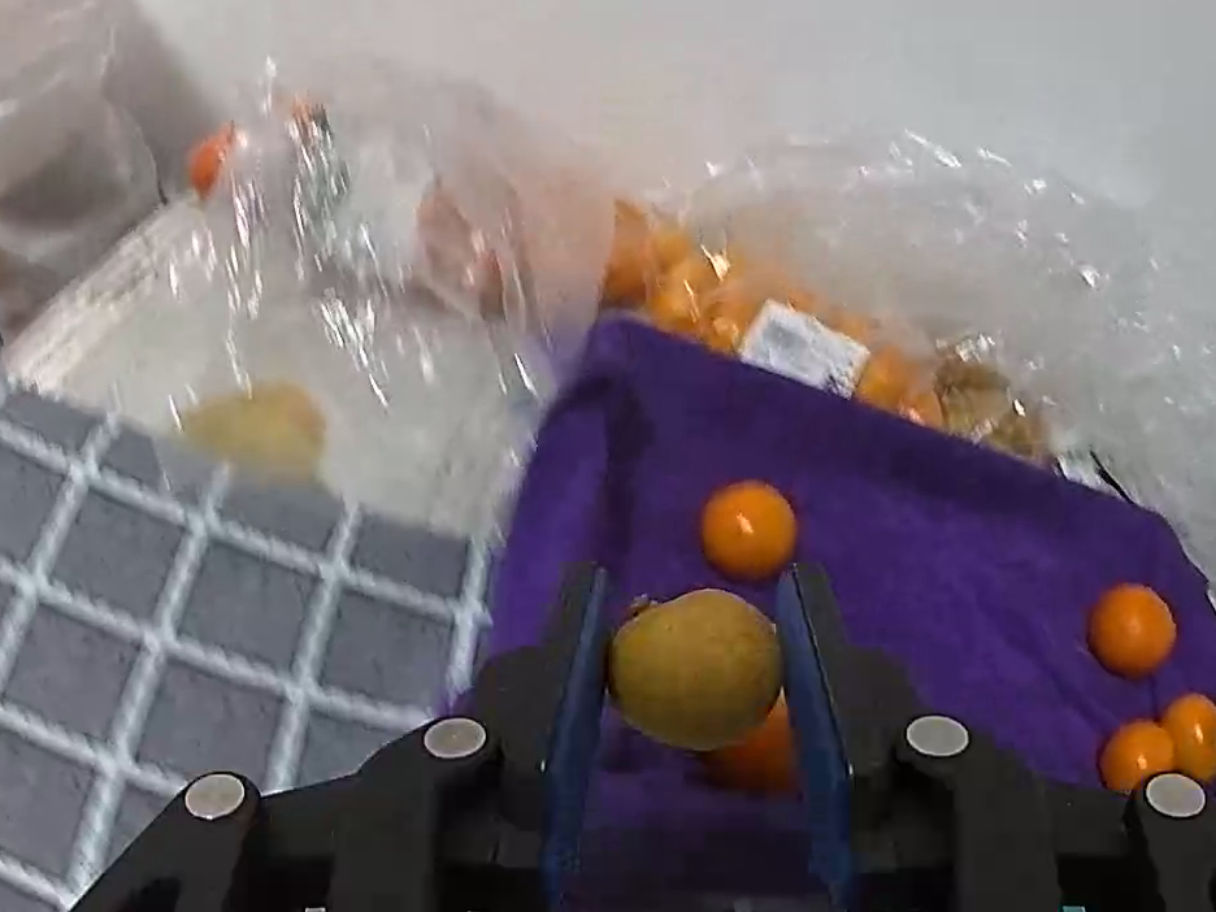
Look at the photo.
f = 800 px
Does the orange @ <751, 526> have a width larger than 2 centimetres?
Yes.
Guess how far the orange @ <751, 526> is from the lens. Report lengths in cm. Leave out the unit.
27.0
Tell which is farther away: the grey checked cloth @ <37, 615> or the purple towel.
purple towel
